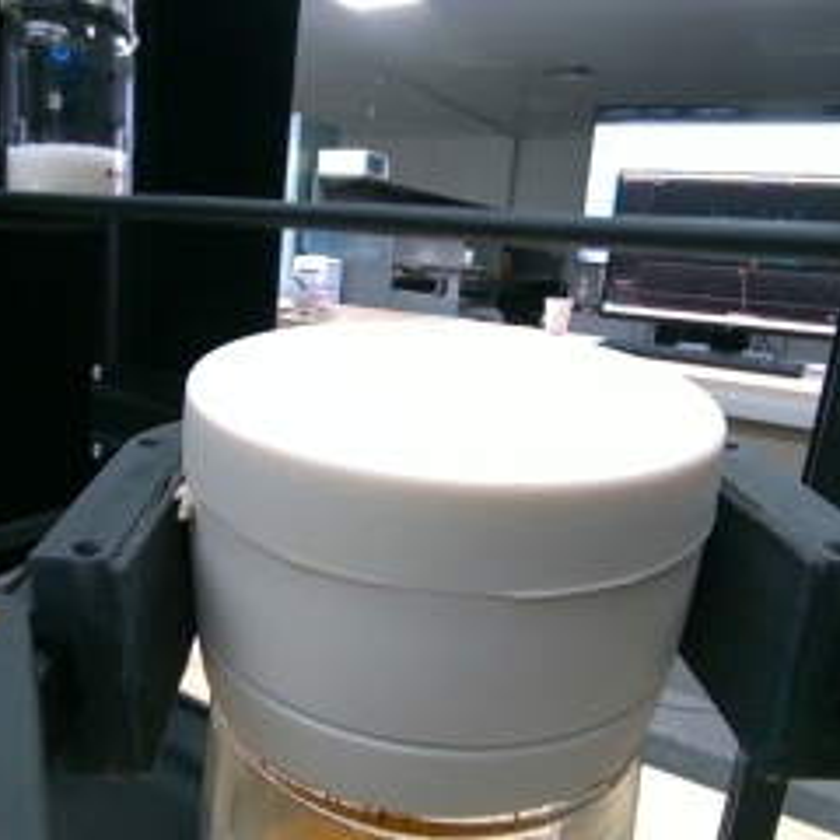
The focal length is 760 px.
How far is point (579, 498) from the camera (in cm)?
6.4
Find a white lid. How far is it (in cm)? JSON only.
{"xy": [449, 526], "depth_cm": 6.4}
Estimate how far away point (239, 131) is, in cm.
161.0
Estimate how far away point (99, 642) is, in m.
0.07
